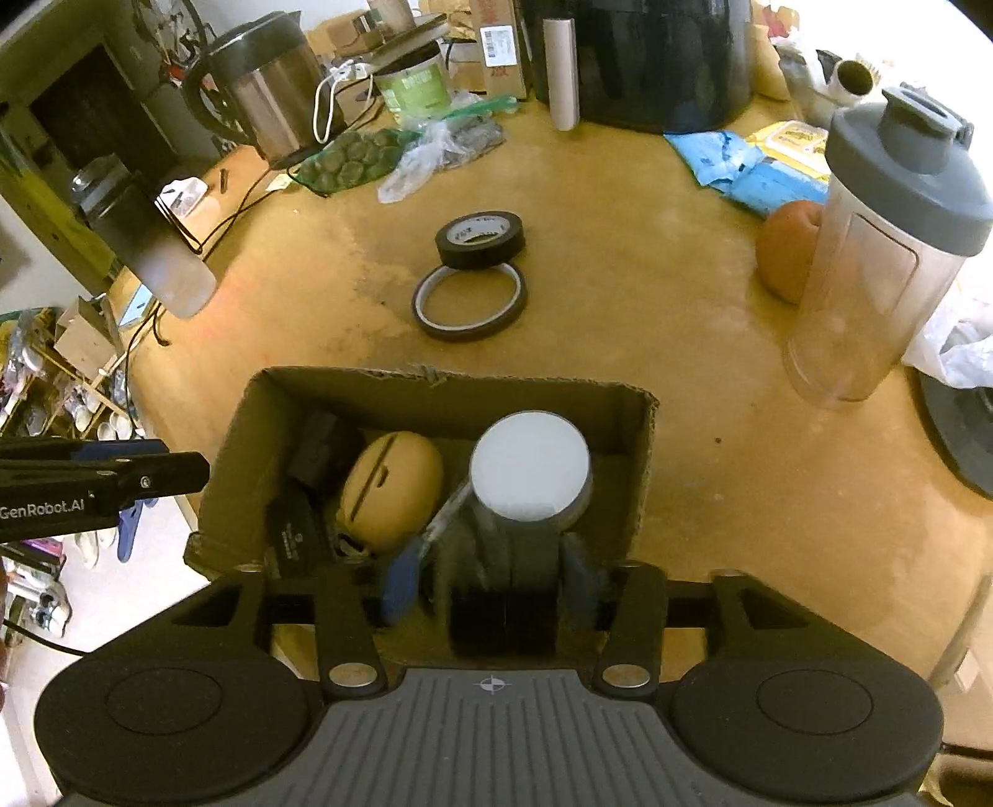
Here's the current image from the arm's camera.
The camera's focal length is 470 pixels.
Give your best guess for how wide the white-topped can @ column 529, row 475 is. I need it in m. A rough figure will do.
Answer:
Approximately 0.05 m.
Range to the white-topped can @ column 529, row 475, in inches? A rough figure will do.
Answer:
Approximately 8 in.
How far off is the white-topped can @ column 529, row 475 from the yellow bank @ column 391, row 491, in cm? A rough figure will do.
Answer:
Approximately 8 cm.
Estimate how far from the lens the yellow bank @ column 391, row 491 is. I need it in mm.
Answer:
Approximately 239 mm.
